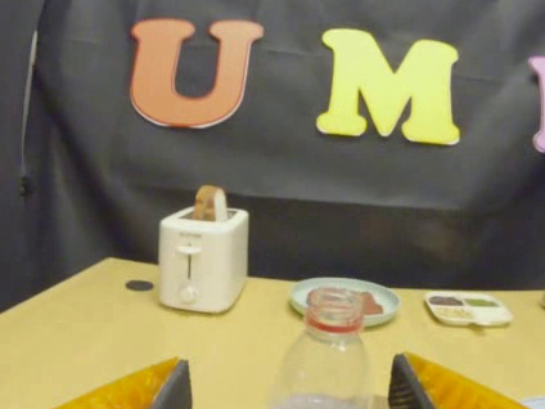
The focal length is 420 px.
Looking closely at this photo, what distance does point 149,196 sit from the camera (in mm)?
927

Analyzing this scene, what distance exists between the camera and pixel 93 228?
0.951 m

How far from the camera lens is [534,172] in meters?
0.906

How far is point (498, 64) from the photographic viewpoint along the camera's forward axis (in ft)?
2.992

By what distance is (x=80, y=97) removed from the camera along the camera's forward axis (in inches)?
35.61

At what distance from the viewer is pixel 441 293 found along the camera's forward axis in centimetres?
76.8

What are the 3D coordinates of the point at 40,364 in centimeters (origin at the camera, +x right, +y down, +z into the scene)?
(-26.4, 20.6, 39.2)

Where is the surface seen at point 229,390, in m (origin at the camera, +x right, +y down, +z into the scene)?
(-0.047, 0.223, 0.401)

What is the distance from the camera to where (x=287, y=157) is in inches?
36.46

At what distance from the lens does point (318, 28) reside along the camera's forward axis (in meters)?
0.924

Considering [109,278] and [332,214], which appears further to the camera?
[332,214]

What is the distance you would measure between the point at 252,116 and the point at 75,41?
1.676 feet

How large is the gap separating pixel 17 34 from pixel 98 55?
0.764ft

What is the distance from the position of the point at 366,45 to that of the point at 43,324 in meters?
0.928

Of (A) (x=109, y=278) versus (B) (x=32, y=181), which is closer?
(A) (x=109, y=278)

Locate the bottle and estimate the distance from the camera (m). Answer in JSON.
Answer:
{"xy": [314, 408], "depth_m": 0.185}

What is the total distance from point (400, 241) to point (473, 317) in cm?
31.9

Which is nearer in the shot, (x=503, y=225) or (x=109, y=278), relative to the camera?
(x=109, y=278)
